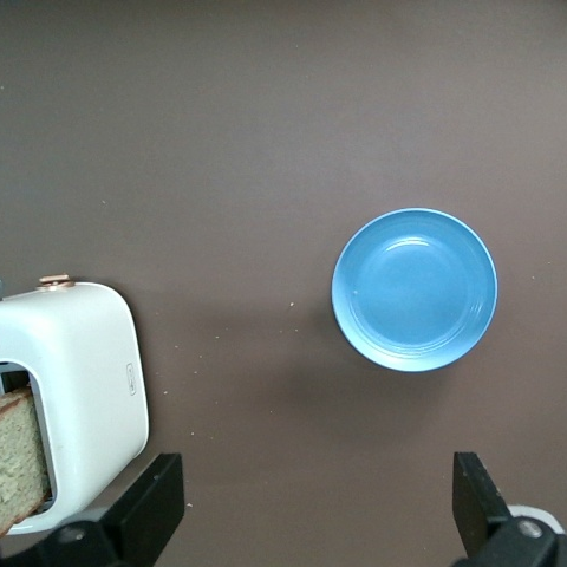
Query: Quick check: fingertips to the blue plate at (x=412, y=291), along the approach axis, how far?
Result: Around 40.7 cm.
Query: How do I reposition the tool tip sideways and up or down so it's aimed at the blue plate?
Result: Right 8.9 cm, up 2.3 cm.
Query: I need to center on the toaster. Shift left or right?
Result: Left.
Query: Would moving the gripper 50 cm in its pointing direction leave it still before the toaster? Yes or no?
Result: No.
